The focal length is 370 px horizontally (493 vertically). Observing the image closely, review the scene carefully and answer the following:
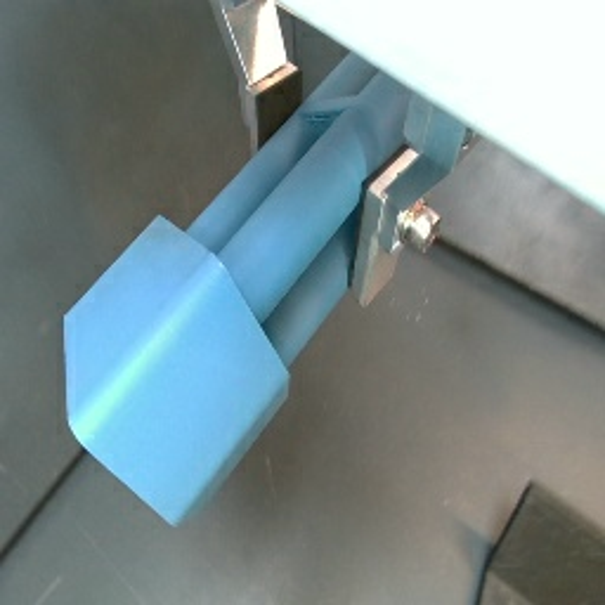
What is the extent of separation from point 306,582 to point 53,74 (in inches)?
9.54

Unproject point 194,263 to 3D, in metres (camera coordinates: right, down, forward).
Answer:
(-0.026, -0.008, 0.096)

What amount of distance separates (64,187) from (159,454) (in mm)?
160

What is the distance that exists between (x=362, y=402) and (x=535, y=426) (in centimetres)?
10.5

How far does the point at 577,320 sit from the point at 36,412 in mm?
342

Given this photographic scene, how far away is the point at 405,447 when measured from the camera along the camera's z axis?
0.22 metres

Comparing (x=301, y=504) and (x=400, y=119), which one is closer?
(x=400, y=119)

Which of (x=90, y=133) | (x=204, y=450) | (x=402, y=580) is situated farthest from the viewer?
(x=90, y=133)

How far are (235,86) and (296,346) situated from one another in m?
0.20

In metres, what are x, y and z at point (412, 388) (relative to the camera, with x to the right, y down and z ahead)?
(0.074, 0.040, 0.233)

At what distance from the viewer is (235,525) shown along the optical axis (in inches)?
7.73

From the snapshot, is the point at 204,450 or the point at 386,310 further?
the point at 386,310

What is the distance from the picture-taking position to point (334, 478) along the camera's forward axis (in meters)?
0.21

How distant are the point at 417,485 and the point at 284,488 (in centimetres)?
7.4

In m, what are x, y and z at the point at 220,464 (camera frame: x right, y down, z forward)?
(-0.022, 0.036, 0.110)

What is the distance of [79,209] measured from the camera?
0.21 meters

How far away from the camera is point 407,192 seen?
116mm

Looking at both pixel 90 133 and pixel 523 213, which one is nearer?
pixel 90 133

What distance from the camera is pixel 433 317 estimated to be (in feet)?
0.84

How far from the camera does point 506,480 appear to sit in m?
0.21

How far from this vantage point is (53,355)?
0.650 feet

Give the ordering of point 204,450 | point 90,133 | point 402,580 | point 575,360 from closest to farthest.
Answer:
point 204,450
point 402,580
point 90,133
point 575,360

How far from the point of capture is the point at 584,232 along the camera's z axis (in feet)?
0.80
